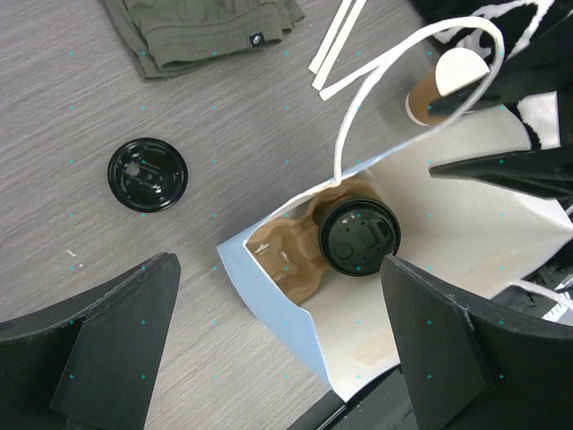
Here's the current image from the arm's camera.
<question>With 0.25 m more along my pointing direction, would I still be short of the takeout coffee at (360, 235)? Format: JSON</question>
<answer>{"answer": false}</answer>
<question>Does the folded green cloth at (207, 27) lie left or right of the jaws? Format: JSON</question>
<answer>{"answer": "left"}</answer>
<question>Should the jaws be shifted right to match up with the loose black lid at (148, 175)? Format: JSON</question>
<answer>{"answer": false}</answer>
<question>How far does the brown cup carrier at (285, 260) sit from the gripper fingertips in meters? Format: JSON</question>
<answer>{"answer_m": 0.318}</answer>
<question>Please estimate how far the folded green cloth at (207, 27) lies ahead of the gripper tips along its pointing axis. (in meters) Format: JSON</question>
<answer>{"answer_m": 0.382}</answer>
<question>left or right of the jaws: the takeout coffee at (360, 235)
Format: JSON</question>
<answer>{"answer": "right"}</answer>
